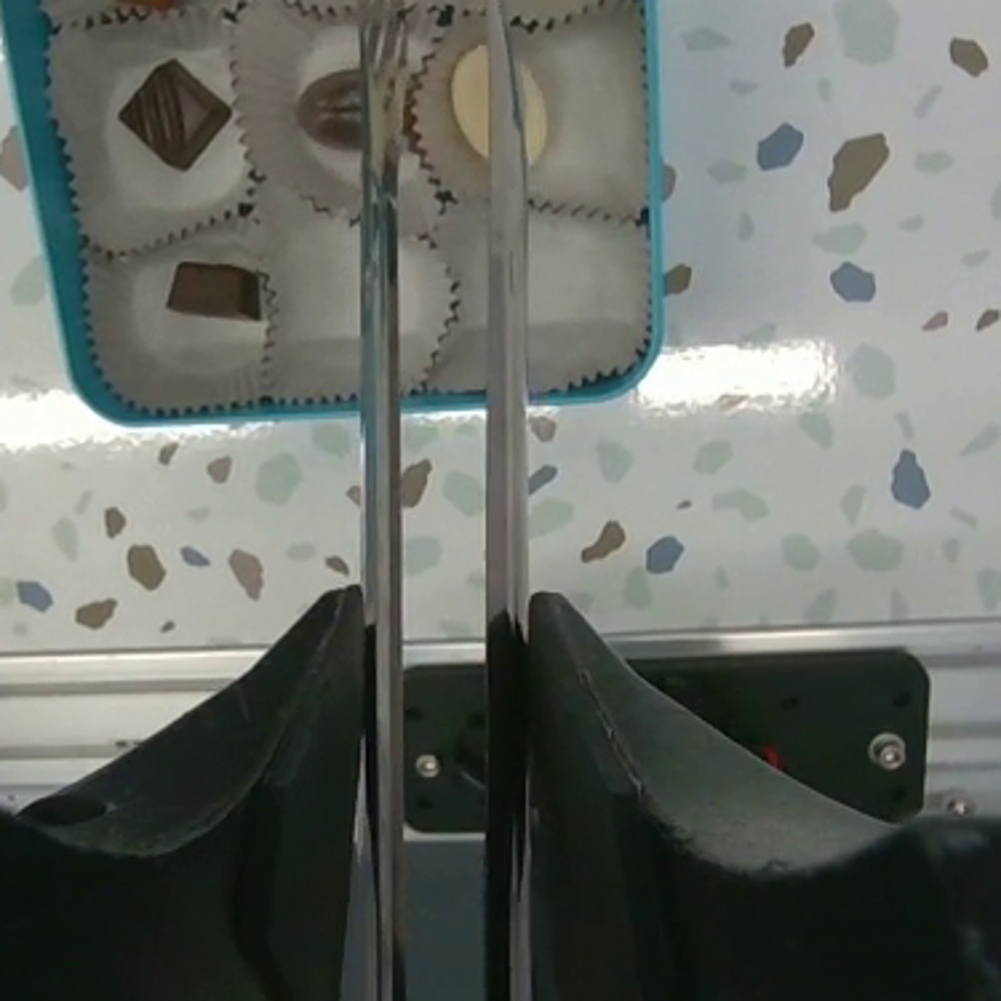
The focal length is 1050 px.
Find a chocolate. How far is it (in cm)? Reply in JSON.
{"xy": [177, 116], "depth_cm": 34.2}
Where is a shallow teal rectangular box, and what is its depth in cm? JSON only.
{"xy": [28, 33], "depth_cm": 31.1}
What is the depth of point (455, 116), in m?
0.330
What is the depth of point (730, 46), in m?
0.330
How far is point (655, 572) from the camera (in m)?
0.388
